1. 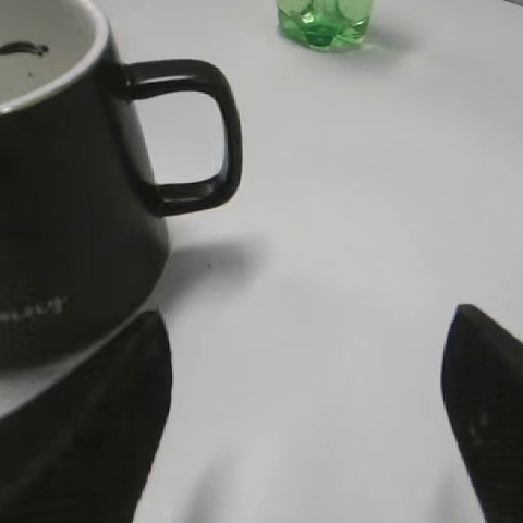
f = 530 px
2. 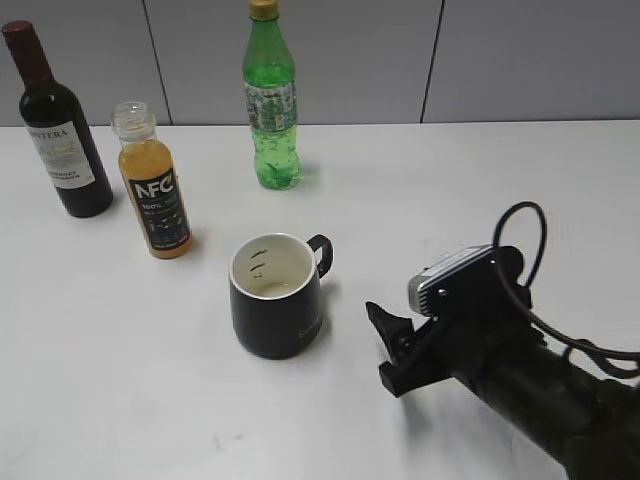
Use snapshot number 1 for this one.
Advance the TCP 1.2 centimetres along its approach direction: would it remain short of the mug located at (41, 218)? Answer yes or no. Yes
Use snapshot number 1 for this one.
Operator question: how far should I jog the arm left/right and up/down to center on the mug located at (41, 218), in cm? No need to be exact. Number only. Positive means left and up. [7, 2]
